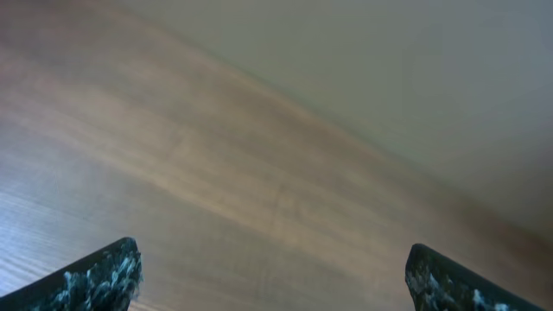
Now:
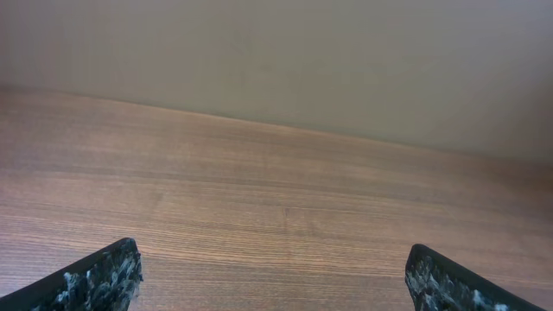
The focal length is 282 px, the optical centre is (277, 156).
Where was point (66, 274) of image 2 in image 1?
on the gripper
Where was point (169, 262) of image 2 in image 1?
[177, 200]
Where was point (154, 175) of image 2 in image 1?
[179, 117]
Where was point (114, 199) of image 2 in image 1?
[142, 128]
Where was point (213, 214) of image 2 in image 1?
[221, 171]
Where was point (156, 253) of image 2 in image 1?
[168, 188]
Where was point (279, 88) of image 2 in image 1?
[312, 72]
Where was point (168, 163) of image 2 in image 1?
[194, 110]
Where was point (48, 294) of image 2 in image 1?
on the gripper
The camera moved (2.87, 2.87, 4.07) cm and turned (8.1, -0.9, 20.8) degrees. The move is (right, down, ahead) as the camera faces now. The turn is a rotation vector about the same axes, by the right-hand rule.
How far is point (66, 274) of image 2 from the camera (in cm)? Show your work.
Match in image 1: it moves with the camera, so can't triangulate
Estimated depth ~ 6.5 cm
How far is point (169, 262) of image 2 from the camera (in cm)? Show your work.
Match in image 1: (177, 200)
Lens distortion: small
Without the rotation = (177, 200) rotated by (-8.1, 0.9, -20.8) degrees = (208, 274)
Disparity in x = 208 - 169 = 39 px
Pixels from centre = 208 - 277 = -69 px
Depth = (focal length * move right - pixels from centre * move ahead) / disparity = (282 * 2.87 - (-69) * 4.07) / 39 = (809.34 - (-280.83)) / 39 = 1090.17 / 39 = 28.0 cm
